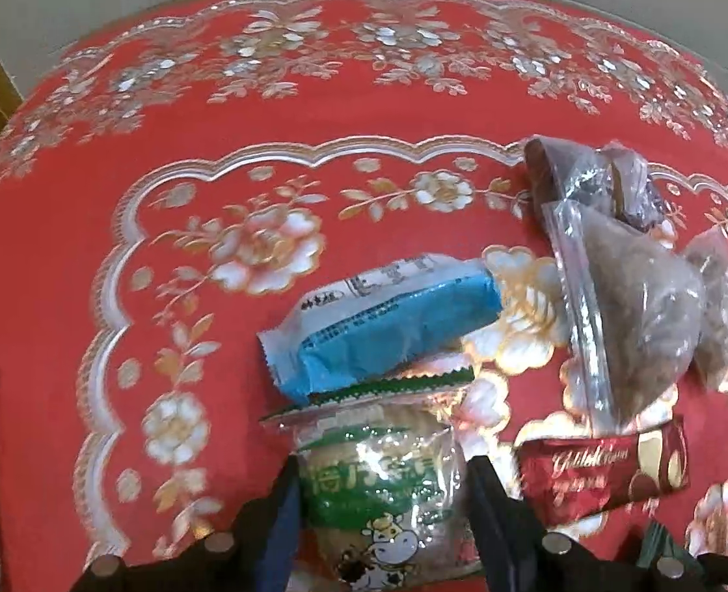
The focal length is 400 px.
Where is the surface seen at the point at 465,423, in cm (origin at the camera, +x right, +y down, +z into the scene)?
(3.6, 4.5, 13.4)

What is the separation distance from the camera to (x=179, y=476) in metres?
0.123

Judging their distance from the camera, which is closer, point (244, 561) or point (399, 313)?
point (244, 561)

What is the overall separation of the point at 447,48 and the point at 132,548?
346 mm

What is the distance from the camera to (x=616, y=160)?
0.486 feet

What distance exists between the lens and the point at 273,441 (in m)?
0.130

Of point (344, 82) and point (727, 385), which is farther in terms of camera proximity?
point (344, 82)

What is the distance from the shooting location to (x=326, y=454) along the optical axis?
0.100 m

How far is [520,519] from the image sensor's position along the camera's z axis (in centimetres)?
7.6

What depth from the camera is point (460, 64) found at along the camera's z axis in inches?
9.55

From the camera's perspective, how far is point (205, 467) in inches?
4.91

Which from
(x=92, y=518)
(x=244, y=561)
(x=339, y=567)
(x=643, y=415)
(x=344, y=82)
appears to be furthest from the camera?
(x=344, y=82)

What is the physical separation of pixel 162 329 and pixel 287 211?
7.4 cm

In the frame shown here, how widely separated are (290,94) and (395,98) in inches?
2.47

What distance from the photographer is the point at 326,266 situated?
0.162 m

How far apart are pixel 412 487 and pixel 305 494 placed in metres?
0.029

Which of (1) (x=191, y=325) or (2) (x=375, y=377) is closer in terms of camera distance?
(2) (x=375, y=377)

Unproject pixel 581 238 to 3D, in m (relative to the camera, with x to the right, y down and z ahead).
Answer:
(0.085, -0.026, 0.141)

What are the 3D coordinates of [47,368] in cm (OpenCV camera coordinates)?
(-14.8, 2.6, 14.1)

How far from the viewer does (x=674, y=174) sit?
207 millimetres

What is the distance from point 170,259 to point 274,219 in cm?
5.0

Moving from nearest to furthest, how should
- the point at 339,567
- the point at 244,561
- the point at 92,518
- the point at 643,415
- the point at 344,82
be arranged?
1. the point at 244,561
2. the point at 339,567
3. the point at 92,518
4. the point at 643,415
5. the point at 344,82

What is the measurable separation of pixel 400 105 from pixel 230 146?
3.83 inches
